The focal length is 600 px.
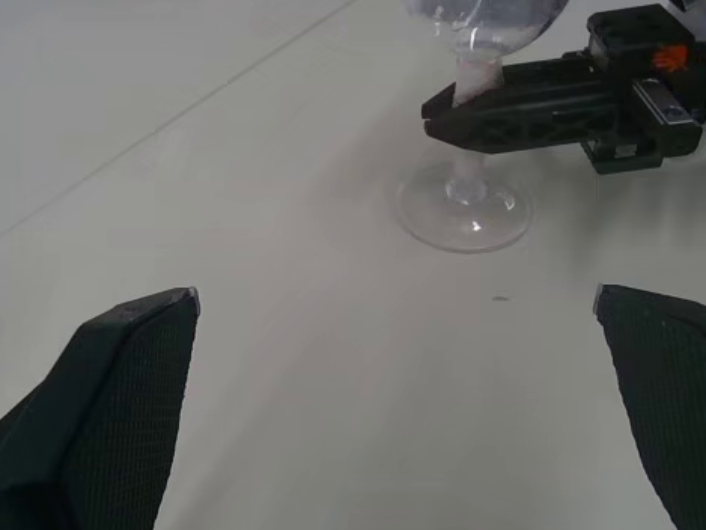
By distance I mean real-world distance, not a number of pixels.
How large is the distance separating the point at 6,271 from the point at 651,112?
0.265 metres

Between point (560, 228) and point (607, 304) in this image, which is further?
point (560, 228)

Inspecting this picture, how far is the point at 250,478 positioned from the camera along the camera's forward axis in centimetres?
18.7

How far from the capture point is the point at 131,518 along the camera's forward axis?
0.072 meters

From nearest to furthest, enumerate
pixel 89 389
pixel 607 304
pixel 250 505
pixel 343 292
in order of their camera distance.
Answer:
pixel 89 389, pixel 607 304, pixel 250 505, pixel 343 292

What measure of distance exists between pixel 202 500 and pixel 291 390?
0.047 m

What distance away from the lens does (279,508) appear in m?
0.180

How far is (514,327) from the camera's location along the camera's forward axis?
23.0cm

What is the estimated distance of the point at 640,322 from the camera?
9.2 centimetres

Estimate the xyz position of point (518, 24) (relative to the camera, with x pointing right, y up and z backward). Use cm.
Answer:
(5.5, 8.1, -19.8)

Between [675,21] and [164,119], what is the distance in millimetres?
261

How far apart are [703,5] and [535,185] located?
0.105 m

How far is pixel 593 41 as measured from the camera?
0.239m

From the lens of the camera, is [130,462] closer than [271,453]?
Yes

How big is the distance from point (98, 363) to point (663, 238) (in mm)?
256

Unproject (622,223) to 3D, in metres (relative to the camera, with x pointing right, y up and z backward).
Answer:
(0.123, 0.019, -0.271)

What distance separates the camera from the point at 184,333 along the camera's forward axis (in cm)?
9.6

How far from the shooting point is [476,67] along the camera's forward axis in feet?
0.734

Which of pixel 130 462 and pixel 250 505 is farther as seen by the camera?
pixel 250 505

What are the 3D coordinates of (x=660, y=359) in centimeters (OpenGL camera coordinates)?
(4.4, -1.3, -8.5)

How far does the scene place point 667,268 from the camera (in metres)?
0.250

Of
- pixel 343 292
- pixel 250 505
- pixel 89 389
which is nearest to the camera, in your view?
pixel 89 389

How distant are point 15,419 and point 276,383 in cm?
15.1
